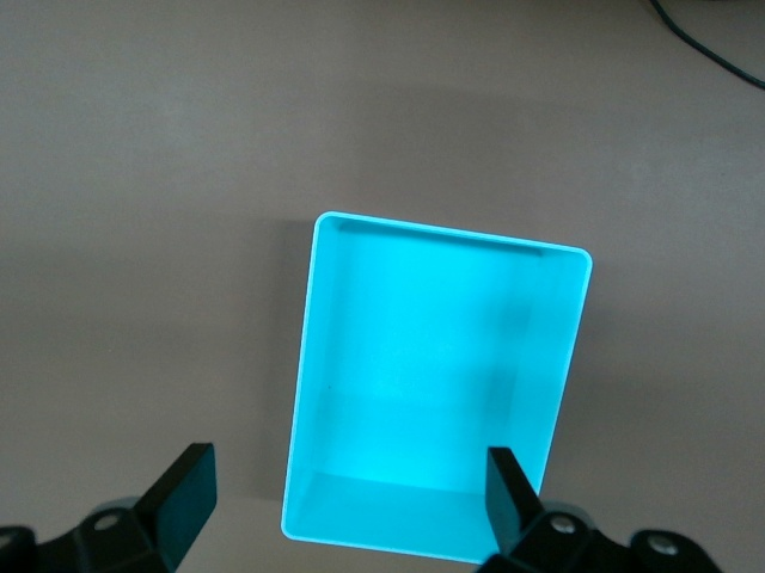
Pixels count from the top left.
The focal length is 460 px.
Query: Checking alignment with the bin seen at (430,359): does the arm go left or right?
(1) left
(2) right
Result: 2
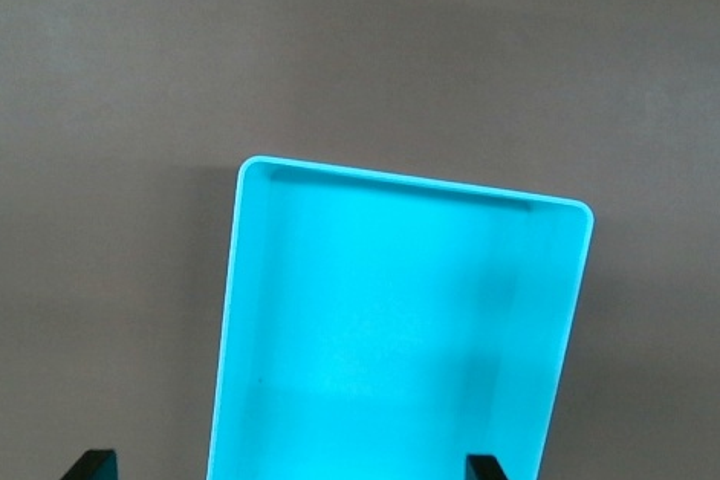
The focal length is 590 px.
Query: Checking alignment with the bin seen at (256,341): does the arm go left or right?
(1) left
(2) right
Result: 1
